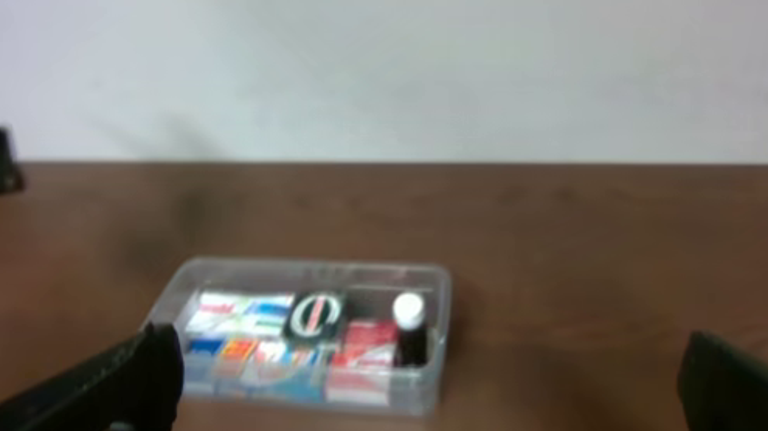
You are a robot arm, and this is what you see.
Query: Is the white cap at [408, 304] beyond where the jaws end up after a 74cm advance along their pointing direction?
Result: no
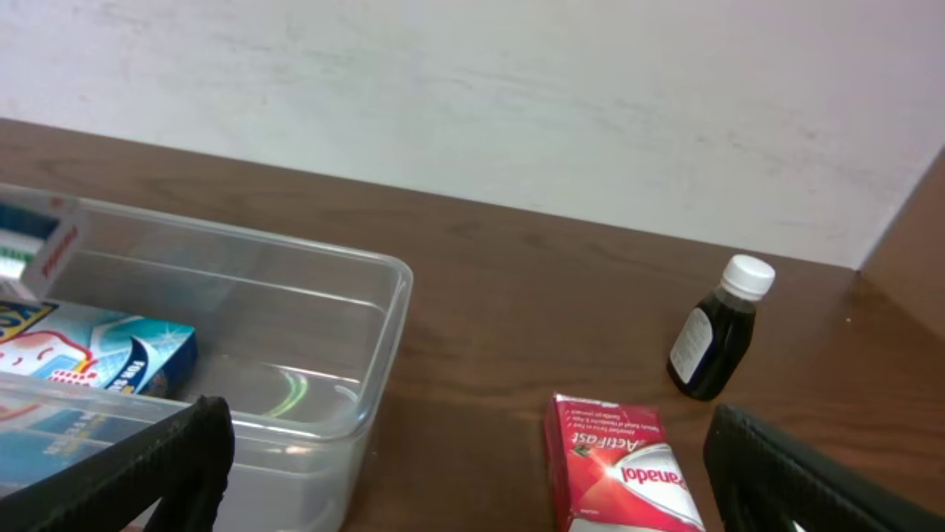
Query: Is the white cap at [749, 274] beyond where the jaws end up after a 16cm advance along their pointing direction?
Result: yes
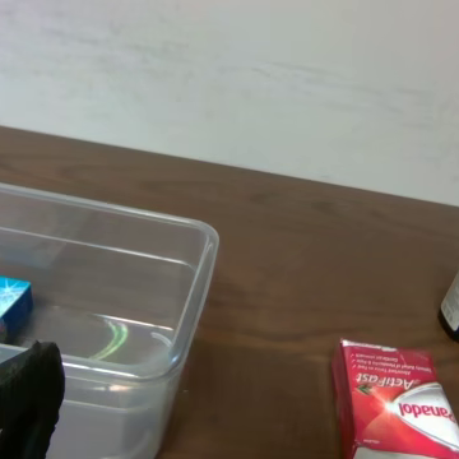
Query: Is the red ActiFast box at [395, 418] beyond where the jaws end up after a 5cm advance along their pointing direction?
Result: yes
